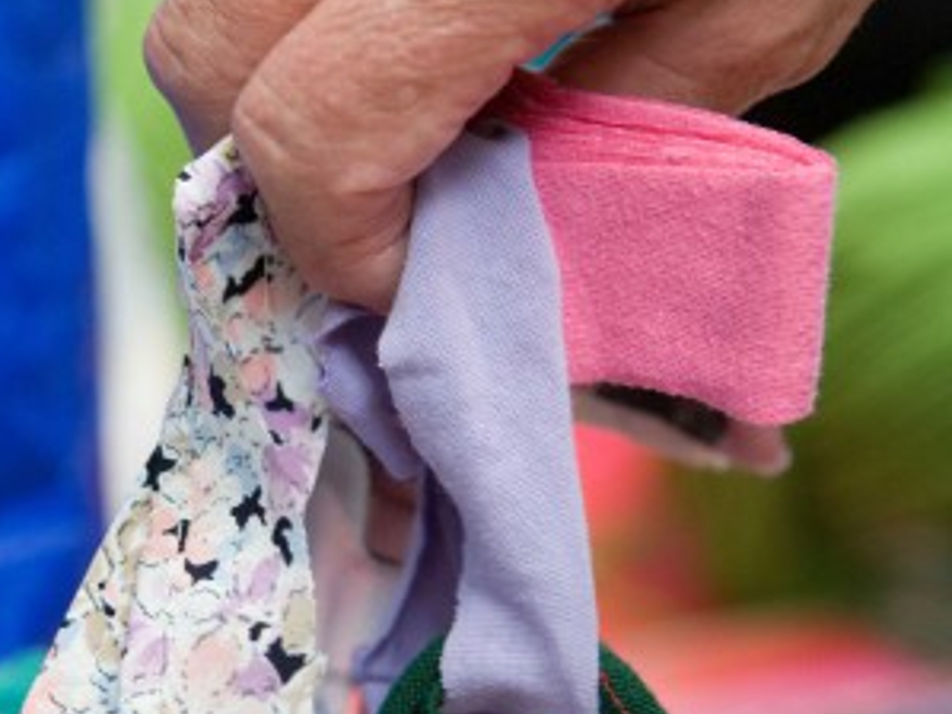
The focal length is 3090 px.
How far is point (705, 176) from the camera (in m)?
0.44
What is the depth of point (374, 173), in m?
0.45
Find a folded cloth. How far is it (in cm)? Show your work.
Position in the image: (682, 247)
Edge pixels: (530, 74), (813, 403)
Apparent size = √((813 − 530)² + (403 − 74)²) = 434 px
Actual size ≈ 6.3 cm
Depth = focal length × actual size ÷ apparent size = 3090 × 6.3 ÷ 434 = 44.9 cm
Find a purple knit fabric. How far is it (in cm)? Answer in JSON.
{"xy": [498, 629], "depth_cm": 45.5}
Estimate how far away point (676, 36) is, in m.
0.47
